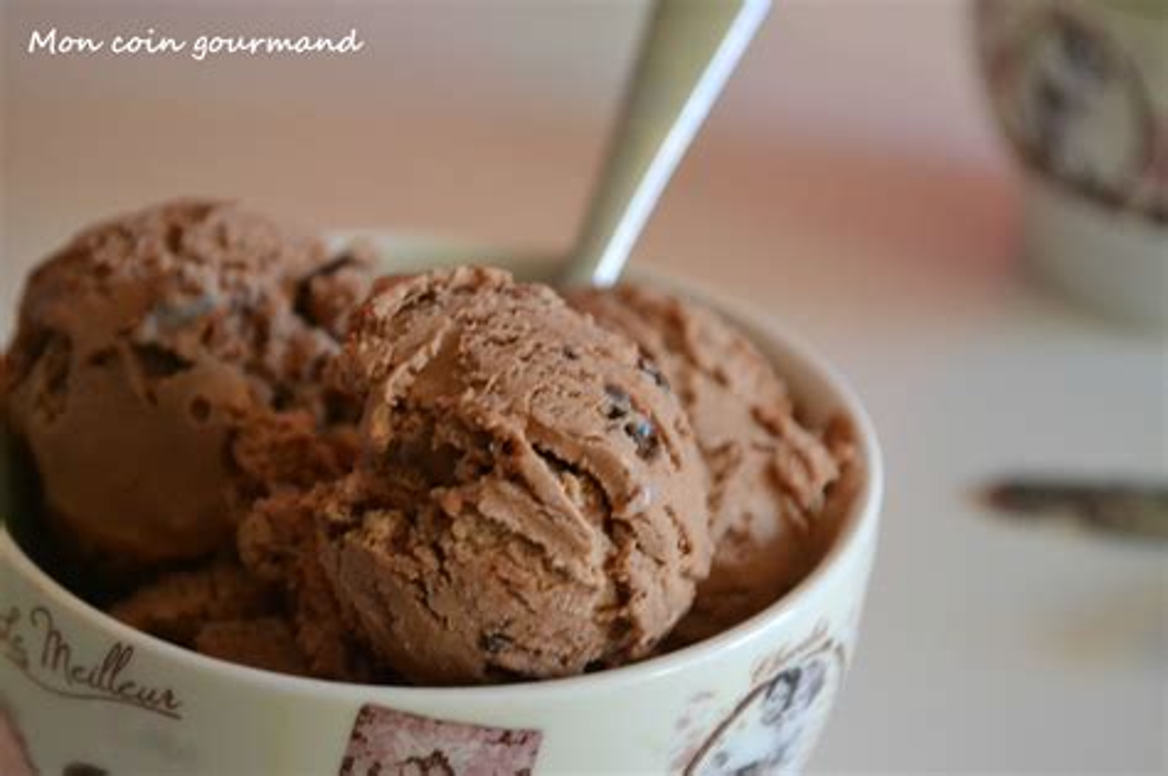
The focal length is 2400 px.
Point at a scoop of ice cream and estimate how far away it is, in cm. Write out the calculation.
Position in the image: (508, 486)
Endpoints: (429, 274), (572, 673)
Span in the image = sqrt((572 - 429)^2 + (673 - 274)^2) = 424 px
True span: about 5.2 cm
Distance = focal length * true span / span in the image = 2400 * 5.2 / 424 = 29.4 cm
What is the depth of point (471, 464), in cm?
29.4
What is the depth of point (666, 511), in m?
0.299
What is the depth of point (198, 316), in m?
0.336
